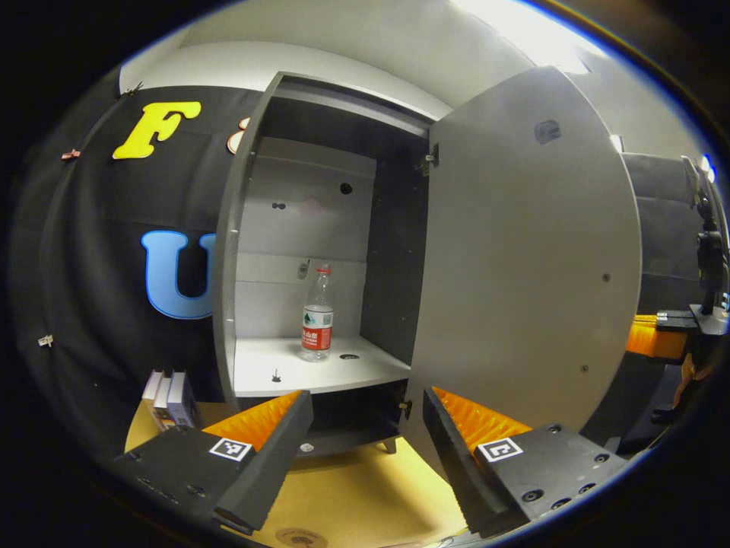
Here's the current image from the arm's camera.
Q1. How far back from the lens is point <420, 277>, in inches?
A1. Approximately 18.8 inches

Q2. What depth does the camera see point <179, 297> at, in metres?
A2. Approximately 0.588 metres

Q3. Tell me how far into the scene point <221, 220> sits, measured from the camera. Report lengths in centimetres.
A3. Approximately 26.8 centimetres

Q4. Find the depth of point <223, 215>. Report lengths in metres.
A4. Approximately 0.268 metres

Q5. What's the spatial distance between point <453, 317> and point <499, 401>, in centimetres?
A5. Approximately 17.8 centimetres

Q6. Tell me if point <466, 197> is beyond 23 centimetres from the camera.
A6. Yes

